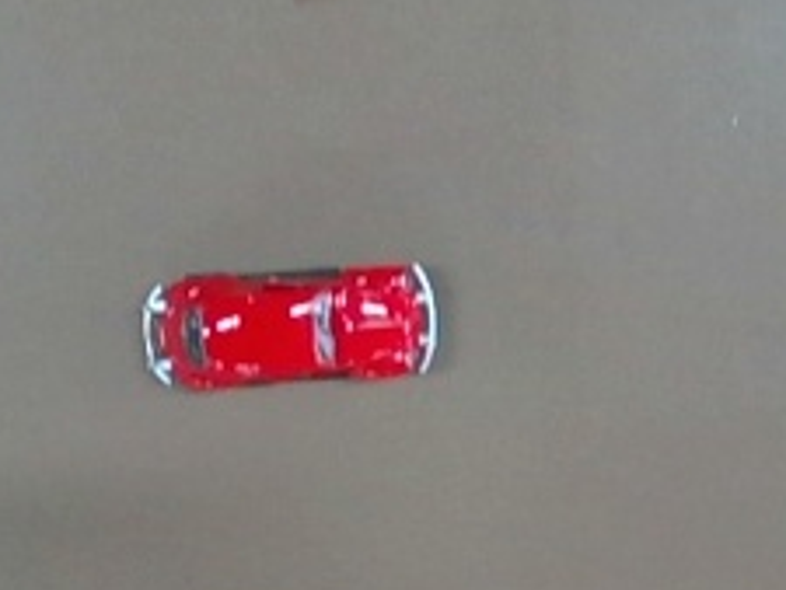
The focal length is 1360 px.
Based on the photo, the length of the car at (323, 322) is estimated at 119 mm.
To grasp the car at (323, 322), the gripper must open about 42 mm.
